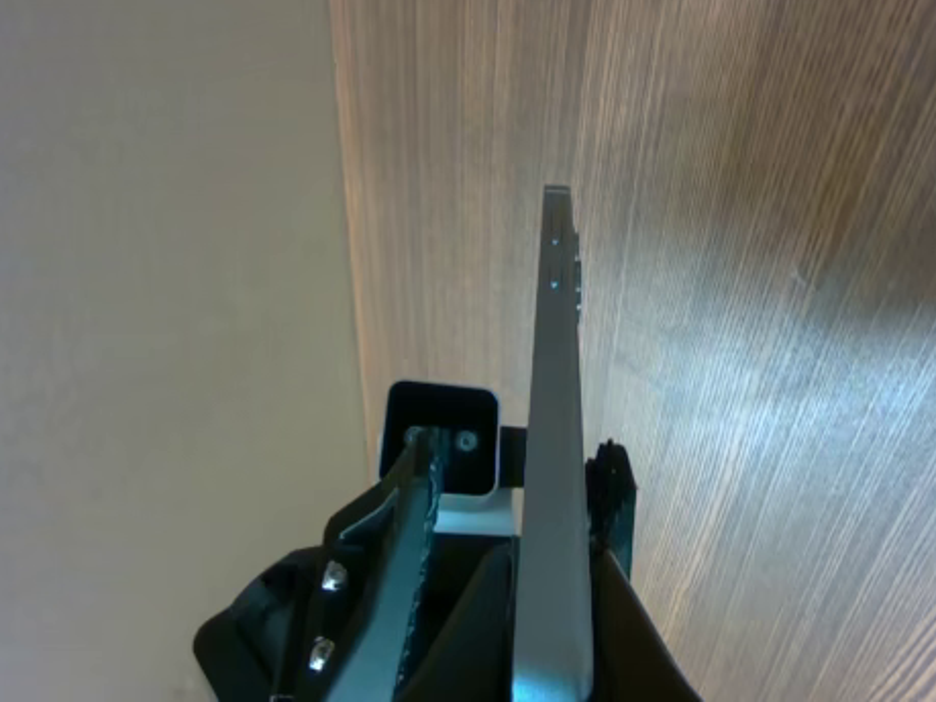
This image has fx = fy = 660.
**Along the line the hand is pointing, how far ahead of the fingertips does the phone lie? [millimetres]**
Approximately 140 millimetres.

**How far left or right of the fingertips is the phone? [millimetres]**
48 millimetres left.

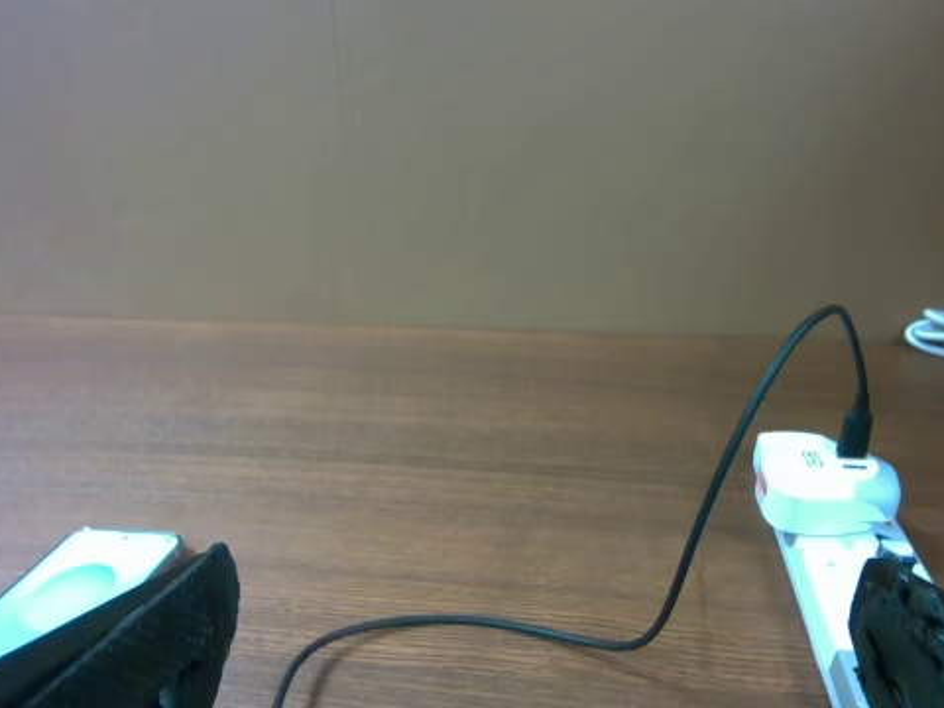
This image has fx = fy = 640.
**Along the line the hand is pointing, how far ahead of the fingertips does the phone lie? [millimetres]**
Approximately 190 millimetres.

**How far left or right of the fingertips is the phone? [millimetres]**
239 millimetres left.

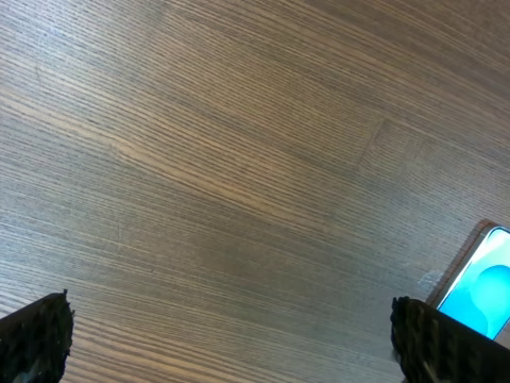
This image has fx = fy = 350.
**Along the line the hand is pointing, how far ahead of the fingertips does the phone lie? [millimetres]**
Approximately 157 millimetres.

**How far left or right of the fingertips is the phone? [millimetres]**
222 millimetres right.

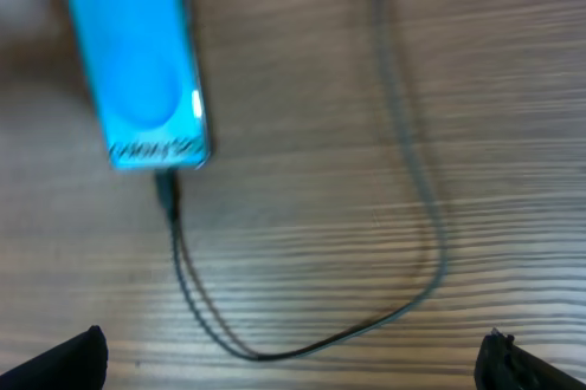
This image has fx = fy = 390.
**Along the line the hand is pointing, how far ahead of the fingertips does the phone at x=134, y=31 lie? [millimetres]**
Approximately 167 millimetres.

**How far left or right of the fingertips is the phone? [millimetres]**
91 millimetres left.

